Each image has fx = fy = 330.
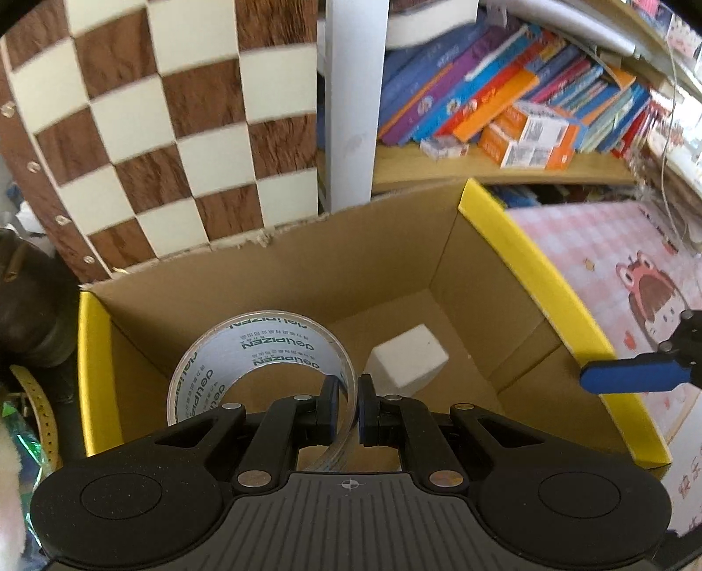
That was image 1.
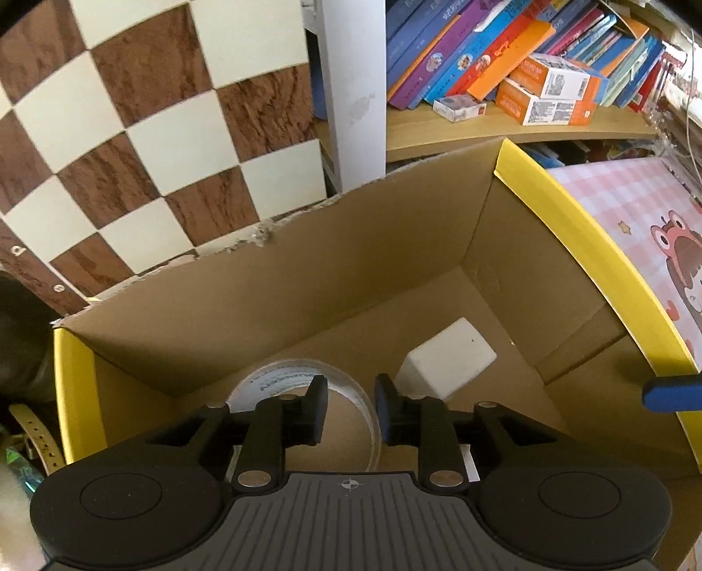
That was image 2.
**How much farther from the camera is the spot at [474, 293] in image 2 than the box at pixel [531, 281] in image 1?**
6.7 cm

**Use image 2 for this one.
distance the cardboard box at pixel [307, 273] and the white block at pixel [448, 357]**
approximately 8.0 cm

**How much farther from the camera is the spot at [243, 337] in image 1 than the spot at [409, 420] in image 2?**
6.3 cm

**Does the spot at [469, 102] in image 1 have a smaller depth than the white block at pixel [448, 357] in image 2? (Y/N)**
N

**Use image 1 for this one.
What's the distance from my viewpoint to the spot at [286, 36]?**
approximately 9.0 cm

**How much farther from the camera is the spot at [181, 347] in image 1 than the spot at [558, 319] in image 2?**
3.2 cm

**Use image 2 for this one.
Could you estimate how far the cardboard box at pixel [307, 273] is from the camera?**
approximately 15.8 cm

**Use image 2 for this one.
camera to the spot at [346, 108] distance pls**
approximately 19.3 cm

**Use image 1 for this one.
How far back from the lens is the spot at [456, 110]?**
approximately 33.0 cm

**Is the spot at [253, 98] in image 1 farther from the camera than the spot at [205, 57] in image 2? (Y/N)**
Y

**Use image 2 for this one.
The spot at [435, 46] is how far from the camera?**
approximately 23.9 cm

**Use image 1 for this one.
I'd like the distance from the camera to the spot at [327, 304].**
approximately 23.4 cm

